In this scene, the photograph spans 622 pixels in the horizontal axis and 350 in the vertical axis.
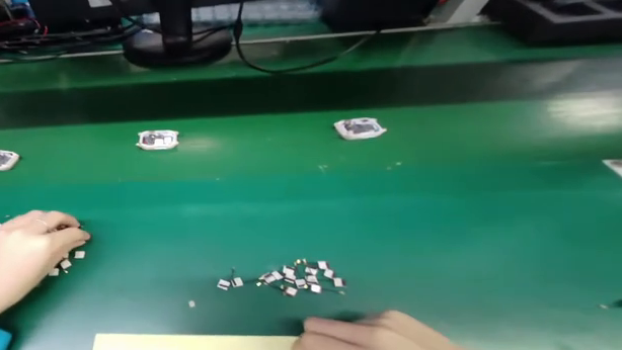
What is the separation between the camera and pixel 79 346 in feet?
0.624

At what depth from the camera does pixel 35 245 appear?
0.569 feet

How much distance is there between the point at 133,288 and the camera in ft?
0.773

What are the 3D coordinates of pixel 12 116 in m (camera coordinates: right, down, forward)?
(-0.677, -0.201, 0.554)

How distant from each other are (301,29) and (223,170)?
18.00 inches

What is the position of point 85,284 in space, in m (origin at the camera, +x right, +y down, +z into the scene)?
(-0.187, 0.131, 0.223)

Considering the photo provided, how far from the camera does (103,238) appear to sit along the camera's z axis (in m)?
0.254

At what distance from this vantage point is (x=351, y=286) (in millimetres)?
302

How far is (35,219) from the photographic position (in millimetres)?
195

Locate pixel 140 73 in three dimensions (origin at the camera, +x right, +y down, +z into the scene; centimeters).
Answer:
(-33.0, -28.8, 59.2)

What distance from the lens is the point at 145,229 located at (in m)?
0.273

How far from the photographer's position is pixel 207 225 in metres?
0.295

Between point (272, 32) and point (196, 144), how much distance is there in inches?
15.14

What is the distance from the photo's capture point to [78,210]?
26.9cm
